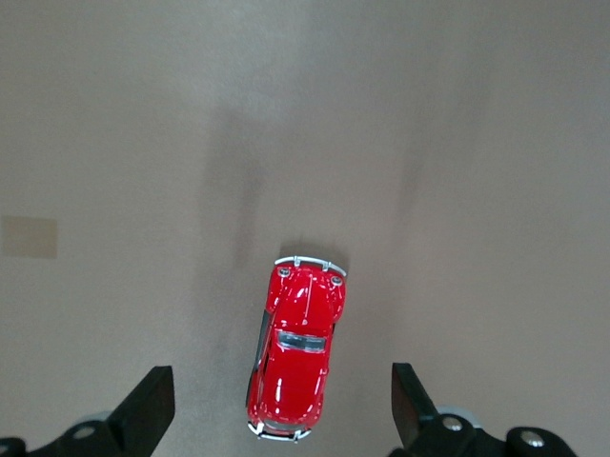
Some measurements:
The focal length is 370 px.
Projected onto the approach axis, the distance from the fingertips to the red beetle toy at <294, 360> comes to 0.031 m.
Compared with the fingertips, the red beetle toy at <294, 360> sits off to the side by 0.003 m to the right.
